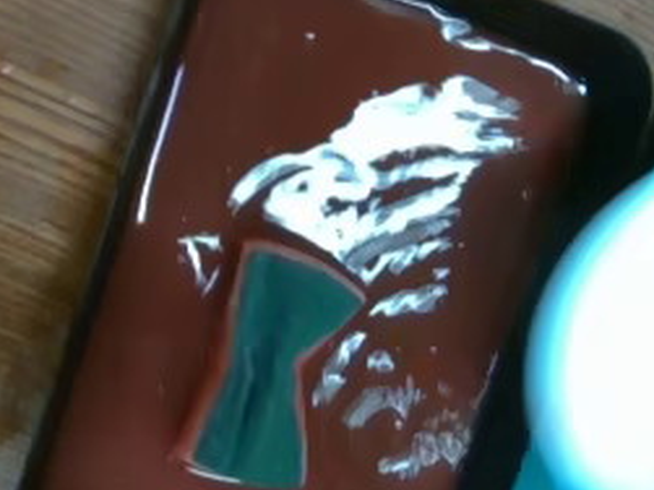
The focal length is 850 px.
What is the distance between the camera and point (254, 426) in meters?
0.350

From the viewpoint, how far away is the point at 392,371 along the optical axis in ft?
1.189

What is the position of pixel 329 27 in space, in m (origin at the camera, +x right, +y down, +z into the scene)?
(0.000, -0.086, 0.348)

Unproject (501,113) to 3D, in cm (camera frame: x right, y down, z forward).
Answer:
(7.3, -5.5, 36.6)

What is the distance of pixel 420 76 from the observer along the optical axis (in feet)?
1.173

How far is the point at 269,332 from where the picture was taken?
349 millimetres

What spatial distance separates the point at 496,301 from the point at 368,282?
0.058 meters

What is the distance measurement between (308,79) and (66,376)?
0.153 meters

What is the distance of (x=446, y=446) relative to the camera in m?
0.370

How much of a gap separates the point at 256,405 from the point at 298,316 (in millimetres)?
41

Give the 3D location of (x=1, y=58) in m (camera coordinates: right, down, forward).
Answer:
(-0.125, -0.071, 0.325)

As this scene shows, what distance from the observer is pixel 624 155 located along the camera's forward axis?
35.6 cm

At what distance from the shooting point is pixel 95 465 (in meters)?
0.335

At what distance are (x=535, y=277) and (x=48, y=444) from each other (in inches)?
8.55

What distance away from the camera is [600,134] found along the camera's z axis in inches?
14.45

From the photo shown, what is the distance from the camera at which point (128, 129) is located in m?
0.337

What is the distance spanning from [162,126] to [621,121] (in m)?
0.186

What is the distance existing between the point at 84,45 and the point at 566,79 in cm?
19.9
